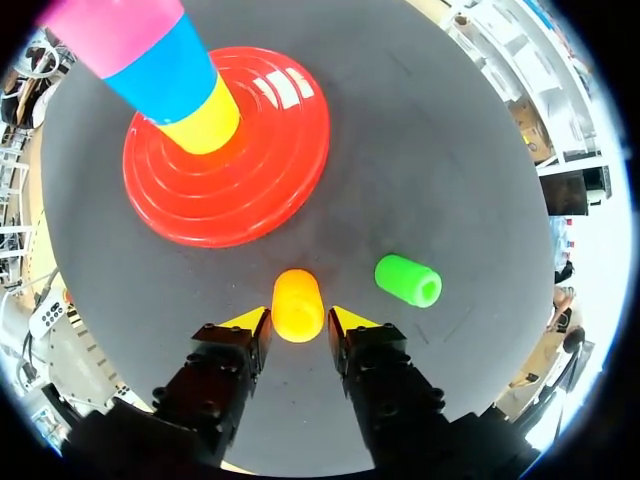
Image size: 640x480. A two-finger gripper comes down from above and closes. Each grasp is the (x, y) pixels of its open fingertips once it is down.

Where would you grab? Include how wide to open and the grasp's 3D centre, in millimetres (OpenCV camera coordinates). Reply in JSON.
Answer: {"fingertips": [[259, 301], [333, 297]], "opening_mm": 47, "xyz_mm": [-7, 42, 129]}

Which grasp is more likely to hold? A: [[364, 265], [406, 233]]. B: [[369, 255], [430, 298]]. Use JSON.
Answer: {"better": "B", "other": "slips"}

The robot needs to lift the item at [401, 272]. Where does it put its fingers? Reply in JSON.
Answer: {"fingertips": [[386, 307], [415, 247]]}

